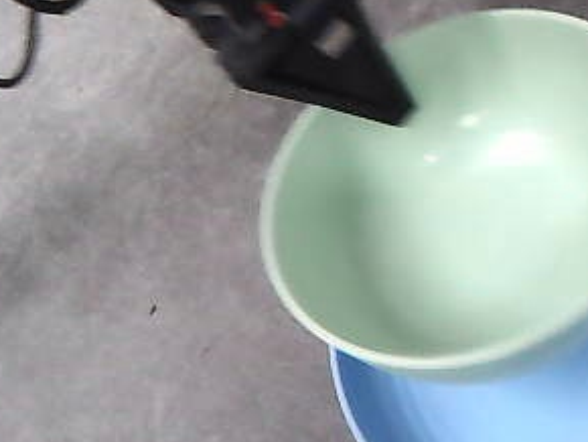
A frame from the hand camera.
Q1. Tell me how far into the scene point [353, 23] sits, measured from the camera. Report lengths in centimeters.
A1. 29.9 cm.

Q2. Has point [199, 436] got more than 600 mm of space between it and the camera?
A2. No.

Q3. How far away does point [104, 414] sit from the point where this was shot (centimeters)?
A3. 42.1 cm.

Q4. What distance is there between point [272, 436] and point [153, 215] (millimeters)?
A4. 148 mm.

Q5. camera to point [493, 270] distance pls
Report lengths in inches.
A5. 12.7 in.

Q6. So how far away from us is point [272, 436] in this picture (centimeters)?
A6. 37.5 cm.

